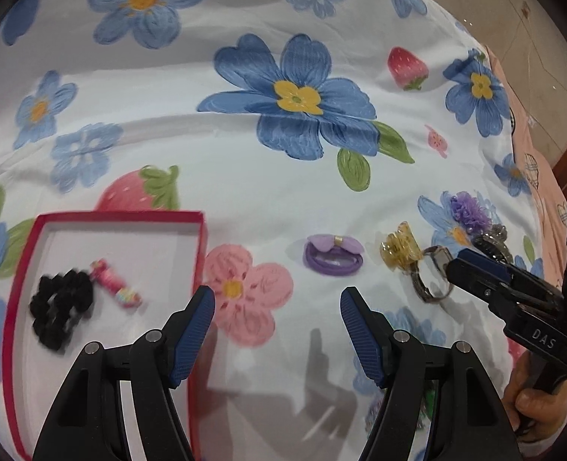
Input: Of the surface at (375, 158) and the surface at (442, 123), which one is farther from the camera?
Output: the surface at (442, 123)
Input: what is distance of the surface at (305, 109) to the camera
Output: about 30.6 centimeters
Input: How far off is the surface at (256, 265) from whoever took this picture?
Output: about 18.3 centimeters
